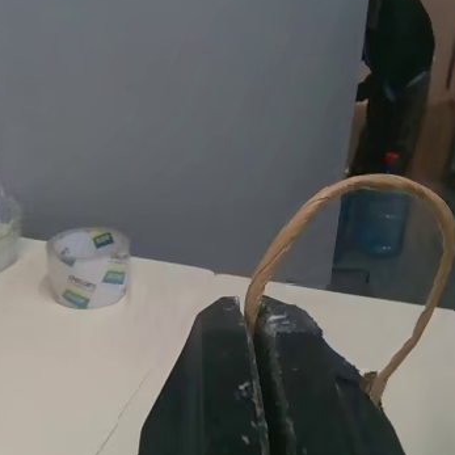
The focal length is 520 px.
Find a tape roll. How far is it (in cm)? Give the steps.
Location: (87, 268)
Opposite edges: (47, 268), (129, 268)
Size in the image = 129 - 47 = 82 px
Real size ≈ 8.6 cm
Distance = focal length · real size / size in the image = 520 · 8.6 / 82 = 54.5 cm
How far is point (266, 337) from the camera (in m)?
0.08
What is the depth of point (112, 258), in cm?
54.0
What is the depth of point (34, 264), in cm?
63.9
